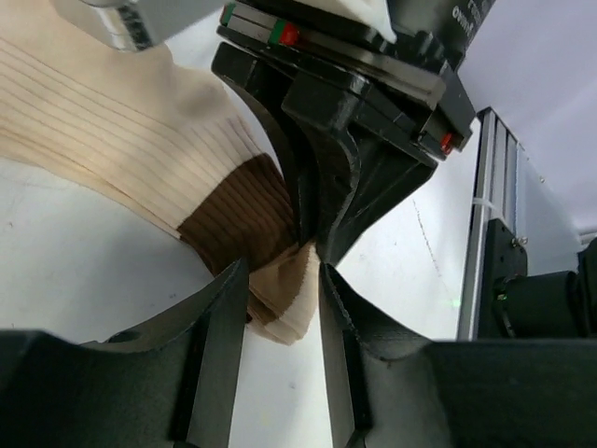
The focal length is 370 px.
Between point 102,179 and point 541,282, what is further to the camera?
point 541,282

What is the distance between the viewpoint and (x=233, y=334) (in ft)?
0.387

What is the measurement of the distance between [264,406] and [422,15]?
0.178 metres

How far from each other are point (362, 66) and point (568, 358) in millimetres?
84

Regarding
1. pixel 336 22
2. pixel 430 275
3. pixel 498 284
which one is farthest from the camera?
pixel 498 284

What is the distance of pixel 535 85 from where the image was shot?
45.8cm

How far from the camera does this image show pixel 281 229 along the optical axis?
20.8 cm

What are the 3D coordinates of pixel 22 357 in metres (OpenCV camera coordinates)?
(-0.026, 0.012, 0.034)

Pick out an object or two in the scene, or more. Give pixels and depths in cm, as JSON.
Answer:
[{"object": "beige sock", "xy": [141, 122], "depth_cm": 17.8}]

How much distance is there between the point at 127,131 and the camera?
0.173 metres

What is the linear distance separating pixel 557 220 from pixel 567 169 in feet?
0.250

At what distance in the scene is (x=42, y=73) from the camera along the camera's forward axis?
0.160 m

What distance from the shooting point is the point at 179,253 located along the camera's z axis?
177mm

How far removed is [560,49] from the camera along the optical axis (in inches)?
16.49

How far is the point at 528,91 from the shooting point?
1.532 feet

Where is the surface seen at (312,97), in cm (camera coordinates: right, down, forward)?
(0.4, -3.5, 9.9)

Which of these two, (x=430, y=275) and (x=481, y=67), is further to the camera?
(x=481, y=67)

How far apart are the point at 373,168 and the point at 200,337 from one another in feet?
0.344
